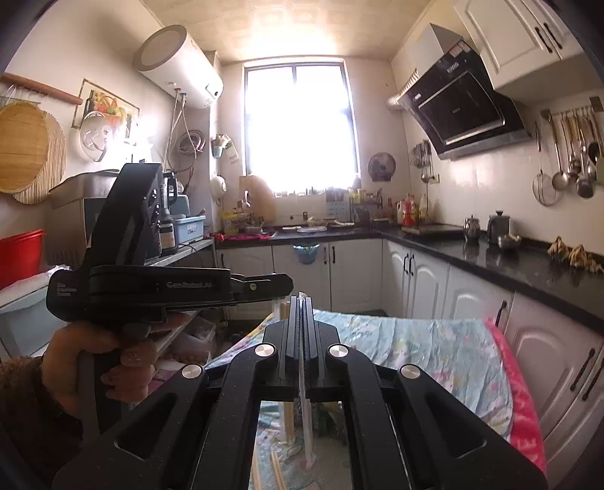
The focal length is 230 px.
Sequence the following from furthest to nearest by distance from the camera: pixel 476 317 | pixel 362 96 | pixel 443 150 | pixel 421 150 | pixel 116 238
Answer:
pixel 362 96
pixel 421 150
pixel 443 150
pixel 476 317
pixel 116 238

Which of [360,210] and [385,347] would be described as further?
[360,210]

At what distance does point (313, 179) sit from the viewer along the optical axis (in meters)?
2.19

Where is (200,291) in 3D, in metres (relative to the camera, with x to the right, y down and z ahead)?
(-0.052, 0.023, 0.112)

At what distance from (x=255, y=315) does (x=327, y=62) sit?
275.7cm

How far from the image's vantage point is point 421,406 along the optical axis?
48 mm

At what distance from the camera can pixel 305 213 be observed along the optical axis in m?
2.18

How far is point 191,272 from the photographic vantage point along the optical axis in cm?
10.8

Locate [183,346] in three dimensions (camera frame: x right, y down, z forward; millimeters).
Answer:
(-664, 566, 1113)

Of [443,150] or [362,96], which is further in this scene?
[362,96]

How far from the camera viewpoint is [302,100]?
210.5cm

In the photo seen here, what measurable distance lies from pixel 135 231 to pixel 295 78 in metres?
2.70

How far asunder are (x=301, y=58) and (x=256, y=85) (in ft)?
1.98

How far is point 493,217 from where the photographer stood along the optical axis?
91.2cm

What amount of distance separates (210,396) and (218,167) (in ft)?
7.46

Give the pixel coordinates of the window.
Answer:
(300,124)

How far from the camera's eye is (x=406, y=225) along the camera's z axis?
1778mm

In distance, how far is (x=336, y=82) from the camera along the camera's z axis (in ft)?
6.82
